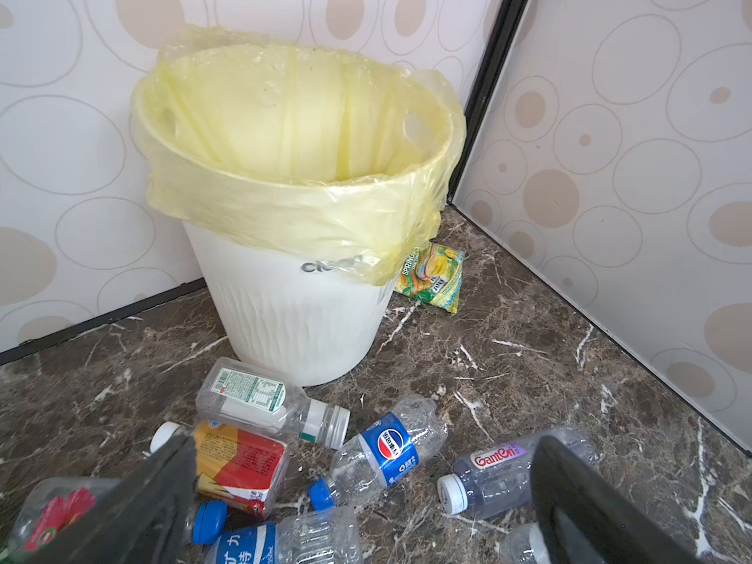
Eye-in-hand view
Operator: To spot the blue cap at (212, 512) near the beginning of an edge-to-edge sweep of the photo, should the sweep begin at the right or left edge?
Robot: left
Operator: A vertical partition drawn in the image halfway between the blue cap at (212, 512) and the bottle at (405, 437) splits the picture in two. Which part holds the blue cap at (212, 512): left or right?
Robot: left
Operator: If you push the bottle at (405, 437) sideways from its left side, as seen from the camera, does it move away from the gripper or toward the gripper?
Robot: away from the gripper
